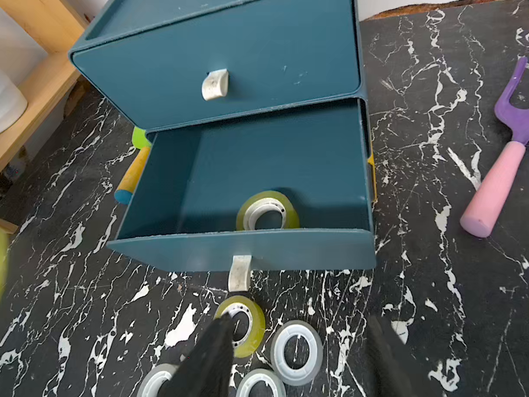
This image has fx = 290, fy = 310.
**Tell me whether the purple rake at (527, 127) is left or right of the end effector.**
right

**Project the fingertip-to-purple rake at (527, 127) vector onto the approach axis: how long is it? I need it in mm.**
~231 mm

